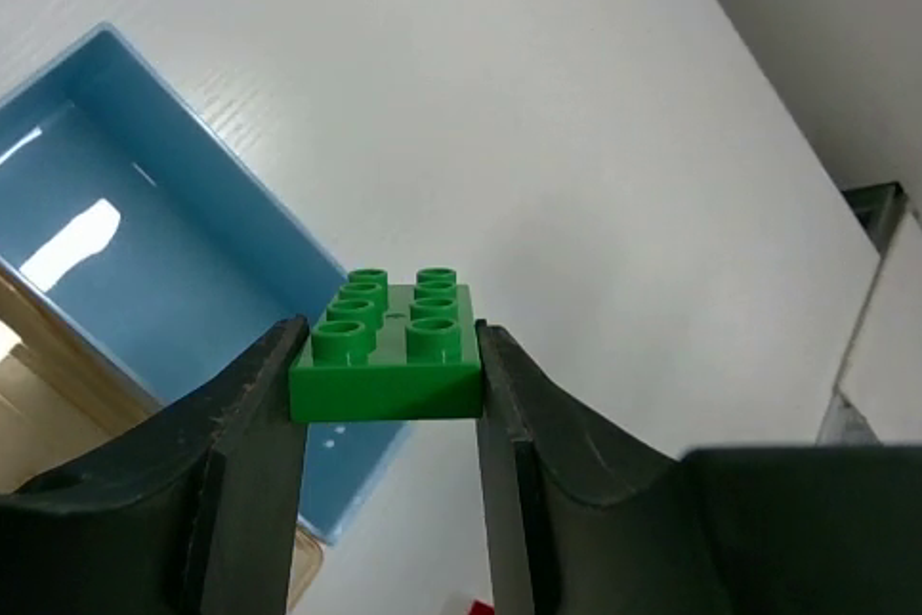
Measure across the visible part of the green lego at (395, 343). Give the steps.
True size ≈ 3.0 cm
Edges: (305, 347), (476, 341)
Size in the image = sqrt((476 - 305)^2 + (347 - 341)^2) = 171 px
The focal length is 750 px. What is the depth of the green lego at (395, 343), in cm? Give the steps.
Distance = focal length * true size / size in the image = 750 * 3.0 / 171 = 13.2 cm
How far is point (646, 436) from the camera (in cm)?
43.7
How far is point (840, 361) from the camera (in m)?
0.559
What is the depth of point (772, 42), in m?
0.595
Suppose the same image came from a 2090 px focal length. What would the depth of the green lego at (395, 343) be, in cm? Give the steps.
Distance = focal length * true size / size in the image = 2090 * 3.0 / 171 = 36.7 cm
